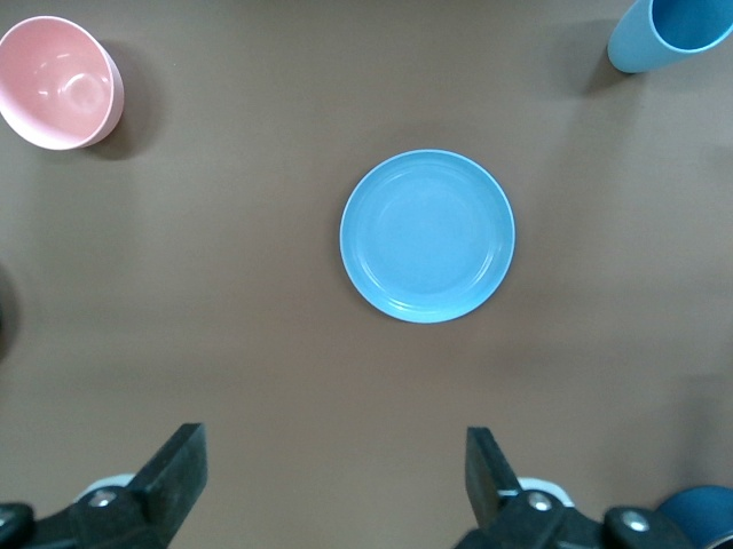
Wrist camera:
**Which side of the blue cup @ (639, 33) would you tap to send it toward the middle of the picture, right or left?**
right

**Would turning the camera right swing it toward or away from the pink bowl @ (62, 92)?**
away from

